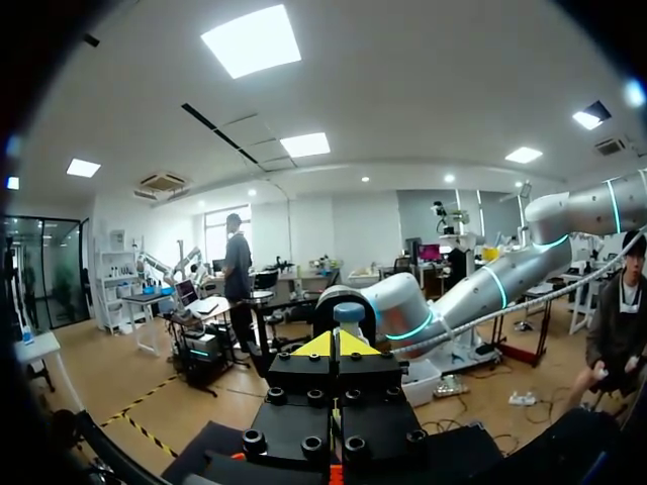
(1) what depth is the point at (383, 246) at
A) 0.5m
B) 4.8m
C) 2.2m
D) 1.0m
Solution: B
(2) How long would a straight line from the point at (326, 114) to the point at (489, 376) be?
A) 3.0m
B) 11.1m
C) 5.8m
Solution: A
(3) Along the viewing direction, how far away is the point at (489, 376)?
A) 0.7m
B) 1.3m
Solution: B
(4) Compute the norm of the vector from the point at (383, 246) to the point at (467, 203).
A) 2.7m
B) 1.4m
Solution: A
(5) Checking: how far is the point at (177, 134) from my camera right now?
A) 2.8m
B) 4.7m
C) 1.7m
D) 7.8m
Solution: C
(6) The point at (470, 349) is how far from the camera?
A) 5.5m
B) 3.0m
C) 1.7m
Solution: C
